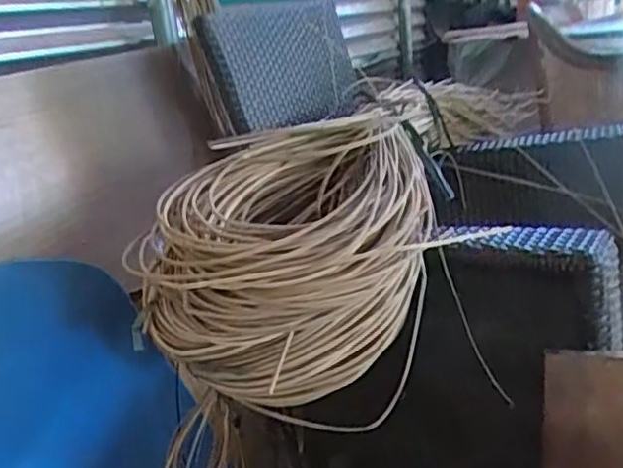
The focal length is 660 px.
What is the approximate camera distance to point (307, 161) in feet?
2.501

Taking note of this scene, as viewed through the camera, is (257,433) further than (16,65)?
Yes

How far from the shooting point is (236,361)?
625 mm

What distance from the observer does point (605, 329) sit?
2.359 ft

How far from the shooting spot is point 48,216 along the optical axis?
0.852m

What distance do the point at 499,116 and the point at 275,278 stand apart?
3.359 feet

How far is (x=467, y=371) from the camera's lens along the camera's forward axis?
2.981ft

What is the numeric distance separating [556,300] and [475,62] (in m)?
1.642

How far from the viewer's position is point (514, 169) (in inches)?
45.09

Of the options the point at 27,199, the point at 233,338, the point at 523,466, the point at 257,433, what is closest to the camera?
the point at 233,338

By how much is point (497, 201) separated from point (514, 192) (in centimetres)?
3.4

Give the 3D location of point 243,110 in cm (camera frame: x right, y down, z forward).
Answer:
(-10.7, -19.6, 104.0)

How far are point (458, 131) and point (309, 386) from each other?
0.786 metres

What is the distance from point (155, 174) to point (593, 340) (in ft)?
2.201

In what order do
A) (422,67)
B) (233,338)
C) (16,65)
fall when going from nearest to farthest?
(233,338) → (16,65) → (422,67)

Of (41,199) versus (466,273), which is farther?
(41,199)

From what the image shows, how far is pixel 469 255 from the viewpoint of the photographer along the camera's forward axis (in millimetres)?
774

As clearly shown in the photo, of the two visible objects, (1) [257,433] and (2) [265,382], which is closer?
(2) [265,382]

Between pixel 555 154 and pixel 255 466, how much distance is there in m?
0.733

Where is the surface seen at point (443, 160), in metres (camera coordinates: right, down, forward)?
(0.223, -0.125, 1.133)

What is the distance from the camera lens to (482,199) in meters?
1.188

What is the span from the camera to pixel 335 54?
1.548 m

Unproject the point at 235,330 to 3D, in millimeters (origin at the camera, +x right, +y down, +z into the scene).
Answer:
(-69, 87, 592)
